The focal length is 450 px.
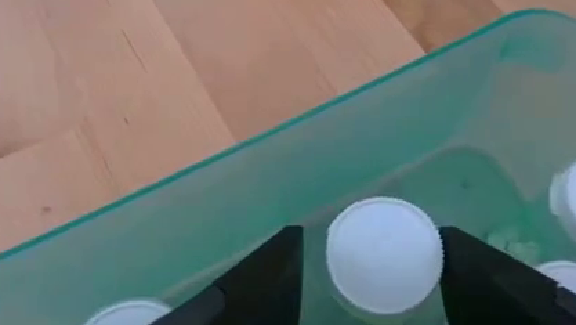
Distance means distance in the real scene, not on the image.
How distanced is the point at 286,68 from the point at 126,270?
4.07 inches

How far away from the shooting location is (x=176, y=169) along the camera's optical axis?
18.1 centimetres

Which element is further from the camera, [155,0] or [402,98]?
[155,0]

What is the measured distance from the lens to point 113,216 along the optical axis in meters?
0.172

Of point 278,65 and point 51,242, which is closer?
point 51,242

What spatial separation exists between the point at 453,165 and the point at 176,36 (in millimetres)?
135

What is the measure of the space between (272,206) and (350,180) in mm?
32

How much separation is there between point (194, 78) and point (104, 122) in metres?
0.041

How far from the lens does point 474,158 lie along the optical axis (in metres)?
0.178

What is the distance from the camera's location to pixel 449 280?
0.310 feet

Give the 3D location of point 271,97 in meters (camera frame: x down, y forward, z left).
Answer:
(-0.028, 0.193, 0.006)

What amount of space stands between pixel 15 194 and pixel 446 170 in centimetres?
16.7

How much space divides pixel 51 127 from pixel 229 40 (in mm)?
82

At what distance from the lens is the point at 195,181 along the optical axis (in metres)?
0.176

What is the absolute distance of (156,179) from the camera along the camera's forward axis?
180mm

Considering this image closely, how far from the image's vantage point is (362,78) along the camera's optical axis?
0.195 meters

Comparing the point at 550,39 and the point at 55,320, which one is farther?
the point at 550,39

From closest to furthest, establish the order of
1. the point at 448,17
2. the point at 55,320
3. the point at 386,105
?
the point at 55,320, the point at 386,105, the point at 448,17

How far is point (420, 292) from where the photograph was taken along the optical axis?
89 mm

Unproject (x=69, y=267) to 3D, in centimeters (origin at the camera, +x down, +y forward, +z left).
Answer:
(3.7, 16.5, 7.6)

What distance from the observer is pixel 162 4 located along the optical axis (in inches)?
8.50

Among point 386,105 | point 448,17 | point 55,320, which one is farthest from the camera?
point 448,17

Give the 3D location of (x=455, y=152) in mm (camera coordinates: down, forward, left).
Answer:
(-4, 179, -69)
